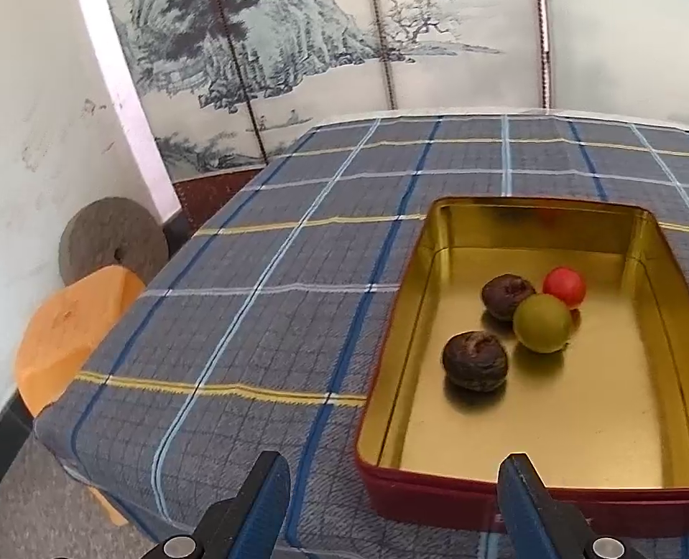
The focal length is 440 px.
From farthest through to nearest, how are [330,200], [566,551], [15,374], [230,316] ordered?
[15,374]
[330,200]
[230,316]
[566,551]

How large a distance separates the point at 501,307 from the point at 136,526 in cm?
35.6

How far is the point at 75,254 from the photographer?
1.345 m

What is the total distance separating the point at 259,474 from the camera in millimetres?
98

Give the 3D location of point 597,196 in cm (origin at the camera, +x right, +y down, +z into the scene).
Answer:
(25.6, -9.5, 39.8)

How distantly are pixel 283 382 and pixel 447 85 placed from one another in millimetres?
1062

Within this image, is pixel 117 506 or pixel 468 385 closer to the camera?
pixel 468 385

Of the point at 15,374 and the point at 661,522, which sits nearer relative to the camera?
the point at 661,522

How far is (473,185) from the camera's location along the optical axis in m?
0.456

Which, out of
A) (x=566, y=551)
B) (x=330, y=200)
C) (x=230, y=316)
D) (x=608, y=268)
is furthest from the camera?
(x=330, y=200)

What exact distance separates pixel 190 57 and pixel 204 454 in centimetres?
149.4

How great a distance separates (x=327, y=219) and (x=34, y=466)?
4.466ft

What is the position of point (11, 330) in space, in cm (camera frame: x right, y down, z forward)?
(-114.0, 11.8, 118.8)

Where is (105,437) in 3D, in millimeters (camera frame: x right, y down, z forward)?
(-182, 109, 280)

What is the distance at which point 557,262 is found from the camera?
320 millimetres

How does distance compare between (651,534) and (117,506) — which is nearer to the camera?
(651,534)

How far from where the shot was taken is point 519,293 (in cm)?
27.3

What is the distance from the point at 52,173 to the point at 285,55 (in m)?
0.905

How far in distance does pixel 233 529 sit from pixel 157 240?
176.3 centimetres

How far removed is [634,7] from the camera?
693 millimetres

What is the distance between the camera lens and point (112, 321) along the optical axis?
0.726m

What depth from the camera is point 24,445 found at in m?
1.181

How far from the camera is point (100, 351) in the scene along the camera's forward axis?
0.366 meters
